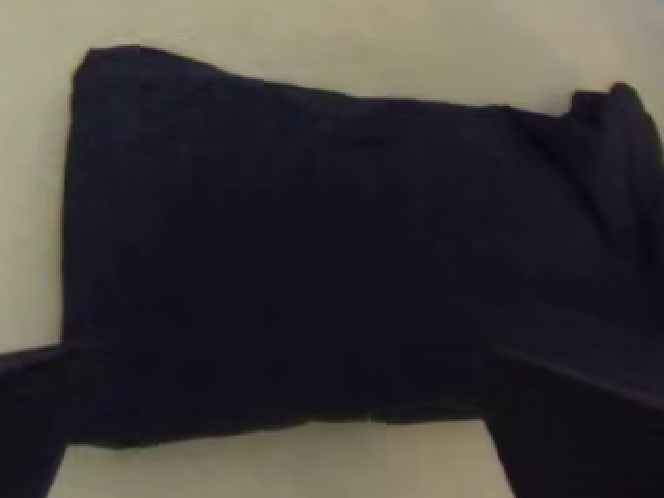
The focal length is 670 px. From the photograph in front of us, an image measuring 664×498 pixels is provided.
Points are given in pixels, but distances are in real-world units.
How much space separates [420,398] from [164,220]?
0.399 ft

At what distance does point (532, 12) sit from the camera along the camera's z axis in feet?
1.406

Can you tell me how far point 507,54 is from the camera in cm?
39.7

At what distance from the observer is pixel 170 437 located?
0.723 ft

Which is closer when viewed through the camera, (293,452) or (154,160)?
(154,160)

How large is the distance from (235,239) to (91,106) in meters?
0.073

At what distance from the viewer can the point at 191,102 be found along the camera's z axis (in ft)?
0.775

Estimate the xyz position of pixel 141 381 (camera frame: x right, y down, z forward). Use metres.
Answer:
(-0.064, 0.046, 0.216)

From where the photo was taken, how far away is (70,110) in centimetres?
23.2

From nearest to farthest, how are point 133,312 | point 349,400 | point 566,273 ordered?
point 133,312, point 349,400, point 566,273

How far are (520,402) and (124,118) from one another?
181mm

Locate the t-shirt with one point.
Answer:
(326, 241)

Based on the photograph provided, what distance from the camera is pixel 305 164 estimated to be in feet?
0.820

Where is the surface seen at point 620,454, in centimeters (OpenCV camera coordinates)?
(3.5, 2.5, 7.1)

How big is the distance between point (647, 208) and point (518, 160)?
0.091 meters

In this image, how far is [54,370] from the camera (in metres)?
0.091

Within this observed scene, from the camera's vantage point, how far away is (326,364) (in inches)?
9.53

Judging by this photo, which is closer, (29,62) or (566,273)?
(29,62)
